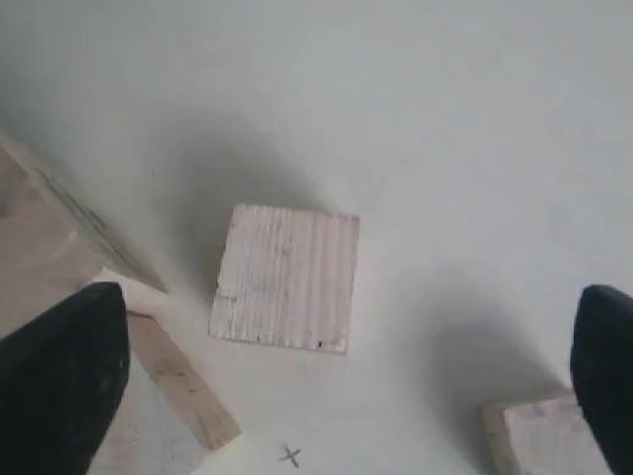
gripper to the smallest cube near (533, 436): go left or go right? Right
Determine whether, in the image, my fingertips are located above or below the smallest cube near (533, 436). Above
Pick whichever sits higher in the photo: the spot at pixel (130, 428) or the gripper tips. The gripper tips
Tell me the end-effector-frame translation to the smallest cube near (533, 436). Right: 6.6 cm, down: 9.3 cm, forward: 6.2 cm
